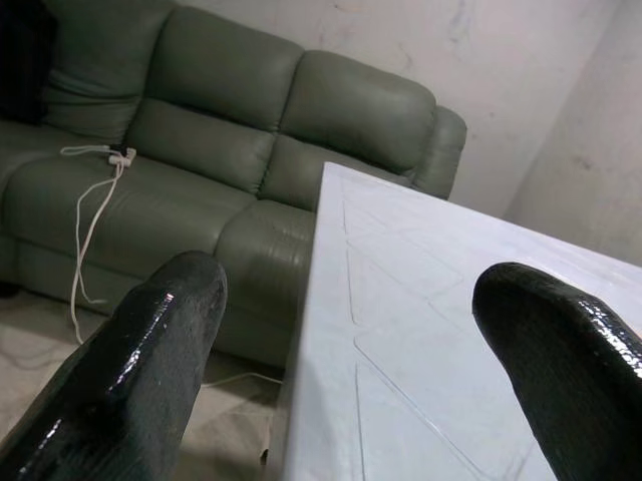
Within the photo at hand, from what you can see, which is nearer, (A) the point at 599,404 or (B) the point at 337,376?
(A) the point at 599,404

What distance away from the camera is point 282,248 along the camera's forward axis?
98.7 centimetres

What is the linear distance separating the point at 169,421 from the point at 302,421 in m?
0.126

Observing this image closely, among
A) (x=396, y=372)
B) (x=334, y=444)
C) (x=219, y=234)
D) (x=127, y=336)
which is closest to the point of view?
(x=127, y=336)

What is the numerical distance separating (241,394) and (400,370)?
0.921 meters

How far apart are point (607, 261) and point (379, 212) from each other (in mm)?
488

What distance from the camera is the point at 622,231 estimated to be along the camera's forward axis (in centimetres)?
112.7

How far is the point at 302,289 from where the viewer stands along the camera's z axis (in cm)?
32.0

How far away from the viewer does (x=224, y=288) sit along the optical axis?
98mm

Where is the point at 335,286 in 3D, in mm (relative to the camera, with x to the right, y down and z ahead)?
(6, 36, 320)

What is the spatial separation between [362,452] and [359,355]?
0.235ft

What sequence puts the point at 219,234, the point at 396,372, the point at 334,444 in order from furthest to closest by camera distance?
the point at 219,234
the point at 396,372
the point at 334,444

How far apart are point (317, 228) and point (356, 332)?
0.178 metres

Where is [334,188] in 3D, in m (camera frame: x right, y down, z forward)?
(0.010, -0.076, 0.601)

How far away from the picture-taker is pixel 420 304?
1.113 ft

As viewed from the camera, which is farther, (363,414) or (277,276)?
(277,276)

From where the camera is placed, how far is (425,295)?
0.361 meters

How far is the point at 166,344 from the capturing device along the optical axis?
66mm

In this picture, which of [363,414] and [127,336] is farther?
[363,414]

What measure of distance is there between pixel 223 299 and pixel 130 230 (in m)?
0.925

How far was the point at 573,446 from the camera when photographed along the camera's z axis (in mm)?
70

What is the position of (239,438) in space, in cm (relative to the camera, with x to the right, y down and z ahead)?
(-20.7, 46.3, 94.5)

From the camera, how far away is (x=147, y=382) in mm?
61
